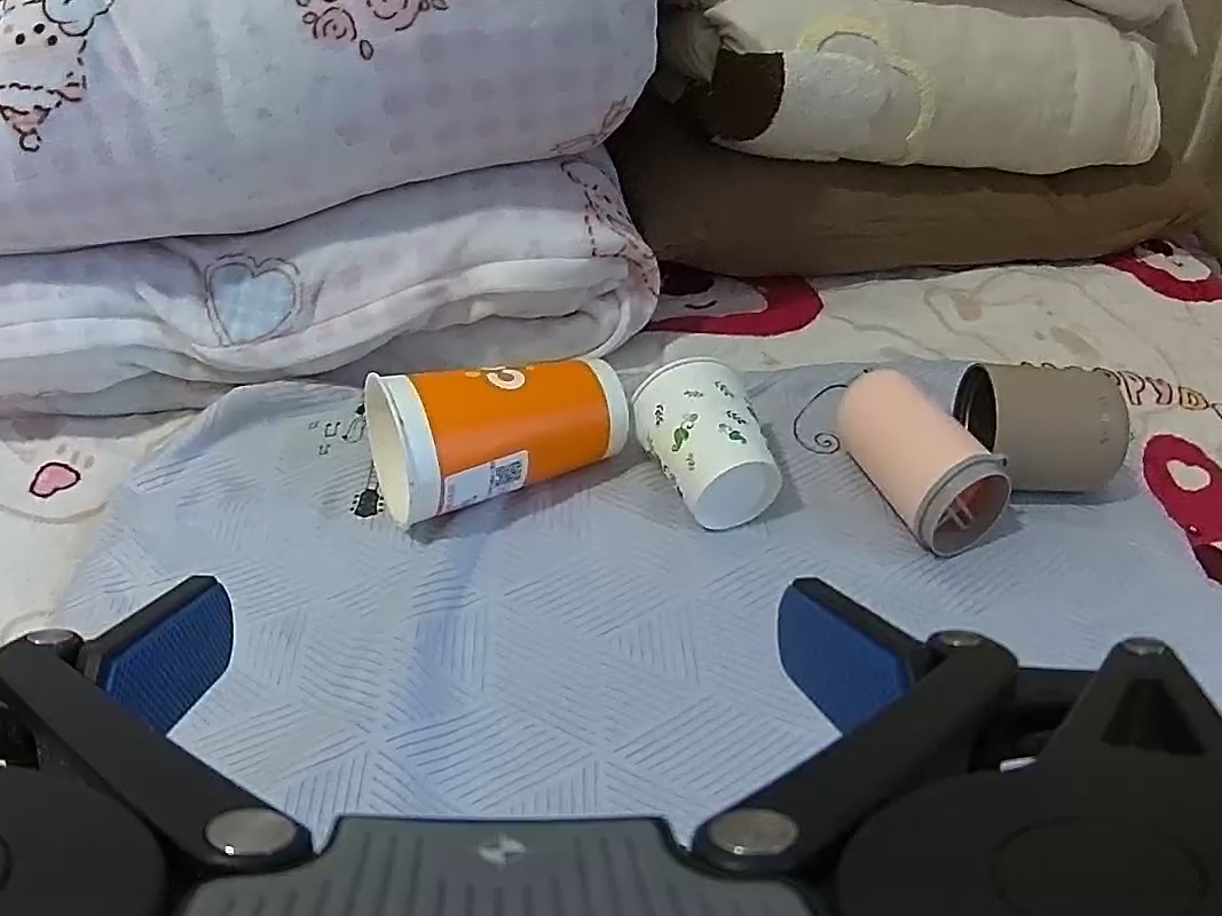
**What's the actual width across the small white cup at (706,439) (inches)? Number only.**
2.3

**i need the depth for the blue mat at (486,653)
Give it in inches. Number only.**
15.8

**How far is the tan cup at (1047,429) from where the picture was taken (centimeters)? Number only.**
42.1

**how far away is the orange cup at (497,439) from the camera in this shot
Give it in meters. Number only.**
0.452

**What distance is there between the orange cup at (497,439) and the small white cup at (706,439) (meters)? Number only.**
0.111

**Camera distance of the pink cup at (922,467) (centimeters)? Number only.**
41.5

